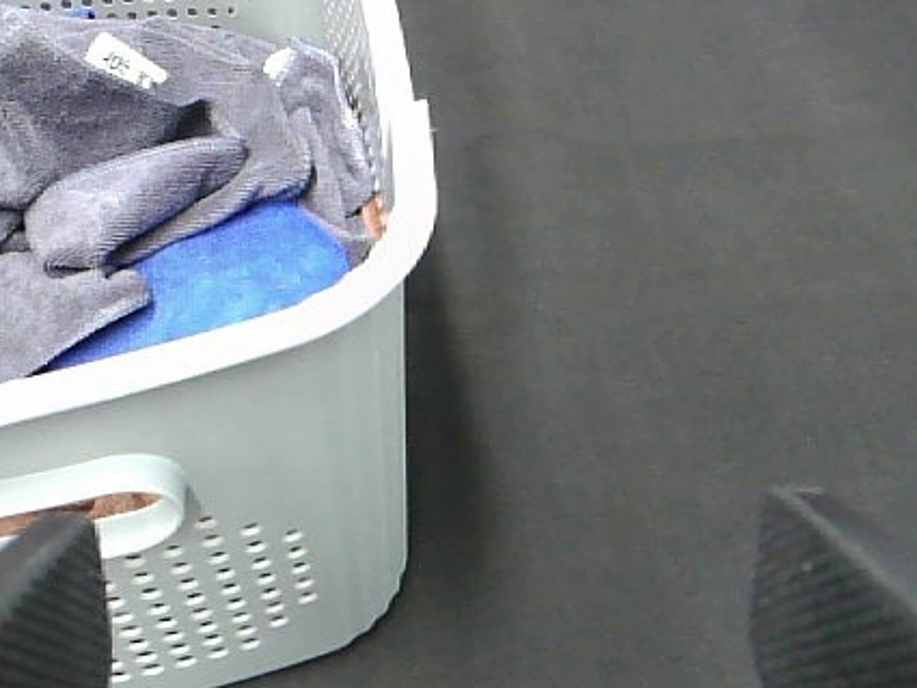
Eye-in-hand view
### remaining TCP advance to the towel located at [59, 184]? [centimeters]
29.2 centimeters

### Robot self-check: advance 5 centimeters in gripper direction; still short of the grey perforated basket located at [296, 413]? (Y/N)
Y

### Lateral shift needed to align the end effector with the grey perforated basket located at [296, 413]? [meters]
left 0.027 meters

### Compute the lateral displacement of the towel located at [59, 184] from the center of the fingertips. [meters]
left 0.131 meters

